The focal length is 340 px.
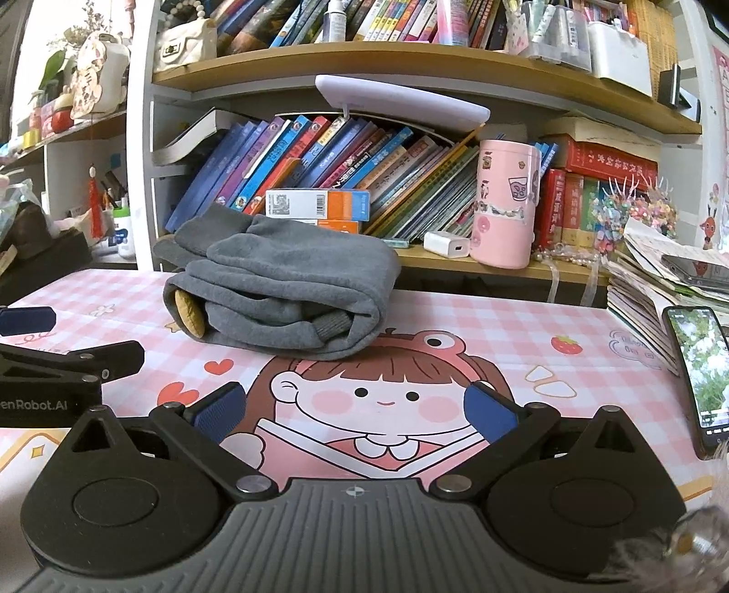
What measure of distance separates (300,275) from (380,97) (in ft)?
0.82

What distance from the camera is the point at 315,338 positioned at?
26.2cm

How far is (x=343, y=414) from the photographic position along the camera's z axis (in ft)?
0.71

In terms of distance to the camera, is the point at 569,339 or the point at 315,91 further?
the point at 315,91

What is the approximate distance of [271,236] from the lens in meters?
0.36

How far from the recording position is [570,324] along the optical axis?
34.6cm

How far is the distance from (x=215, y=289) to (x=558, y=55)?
1.593ft

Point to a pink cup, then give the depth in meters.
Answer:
(504, 205), 0.378 meters

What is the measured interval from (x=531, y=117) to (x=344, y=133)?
32.7 centimetres

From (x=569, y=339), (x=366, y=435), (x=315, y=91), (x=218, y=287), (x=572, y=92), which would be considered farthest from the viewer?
(x=315, y=91)

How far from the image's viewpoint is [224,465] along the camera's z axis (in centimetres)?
6.1

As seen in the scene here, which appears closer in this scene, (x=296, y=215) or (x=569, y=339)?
(x=569, y=339)

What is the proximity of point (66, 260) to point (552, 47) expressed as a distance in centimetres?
87.8

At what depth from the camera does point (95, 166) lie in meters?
0.68

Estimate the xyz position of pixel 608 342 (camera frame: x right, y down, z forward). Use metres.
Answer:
(0.288, 0.043, 0.304)

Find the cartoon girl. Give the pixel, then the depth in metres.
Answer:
[373, 397], 0.235 metres

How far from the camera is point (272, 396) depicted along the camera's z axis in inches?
9.15

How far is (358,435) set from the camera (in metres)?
0.20

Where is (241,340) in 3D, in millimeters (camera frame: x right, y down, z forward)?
(-89, 28, 265)

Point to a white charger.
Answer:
(445, 243)

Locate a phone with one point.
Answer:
(700, 374)
